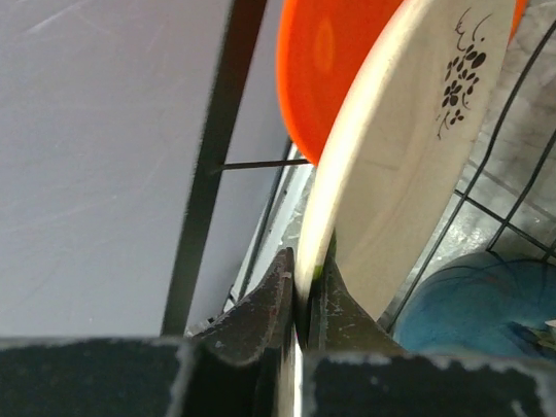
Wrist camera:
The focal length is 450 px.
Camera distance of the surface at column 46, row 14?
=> 9.4 inches
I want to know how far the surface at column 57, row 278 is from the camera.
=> 14.3 inches
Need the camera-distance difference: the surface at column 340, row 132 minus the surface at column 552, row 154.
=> -4.6 inches
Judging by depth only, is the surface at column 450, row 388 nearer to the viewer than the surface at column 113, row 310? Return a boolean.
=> True
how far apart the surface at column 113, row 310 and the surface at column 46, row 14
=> 10.8 inches
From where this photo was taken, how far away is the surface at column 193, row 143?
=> 13.8 inches
